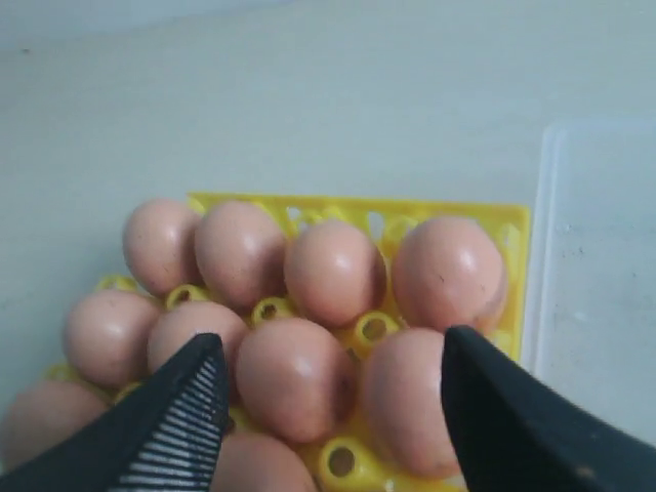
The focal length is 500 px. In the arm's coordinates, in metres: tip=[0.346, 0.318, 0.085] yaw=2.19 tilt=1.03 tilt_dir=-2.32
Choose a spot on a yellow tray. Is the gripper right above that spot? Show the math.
Yellow tray: at (344, 463)
Where the gripper would land: (373, 417)
Gap right in the picture ≈ -0.014 m
Gap up in the picture ≈ -0.008 m
Picture right, in the arm's axes = (cos(yaw), sin(yaw)) = (cos(2.19), sin(2.19)) = (-0.580, 0.814)
Picture up, in the arm's axes = (-sin(yaw), cos(yaw)) = (-0.814, -0.580)
Move = gap right * picture right + gap up * picture up = -0.014 * (-0.580, 0.814) + (-0.008) * (-0.814, -0.580) = (0.015, -0.007) m
Goal = tip + move = (0.346, 0.318) + (0.015, -0.007) = (0.361, 0.311) m
Distance to move = sqrt(0.015^2 + (-0.007)^2) = 0.017 m
Lined up (within 0.02 m)? 0.017 < 0.02, so yes
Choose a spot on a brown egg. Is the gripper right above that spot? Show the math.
Brown egg: at (294, 373)
Where the gripper would land: (373, 417)
Gap right in the picture ≈ -0.026 m
Gap up in the picture ≈ 0.016 m
Picture right, in the arm's axes = (cos(yaw), sin(yaw)) = (cos(2.19), sin(2.19)) = (-0.580, 0.814)
Picture up, in the arm's axes = (-sin(yaw), cos(yaw)) = (-0.814, -0.580)
Move = gap right * picture right + gap up * picture up = -0.026 * (-0.580, 0.814) + 0.016 * (-0.814, -0.580) = (0.002, -0.030) m
Goal = tip + move = (0.346, 0.318) + (0.002, -0.030) = (0.348, 0.288) m
Distance to move = sqrt(0.002^2 + (-0.030)^2) = 0.030 m
Lined up (within 0.02 m)? 0.030 >= 0.02, so no
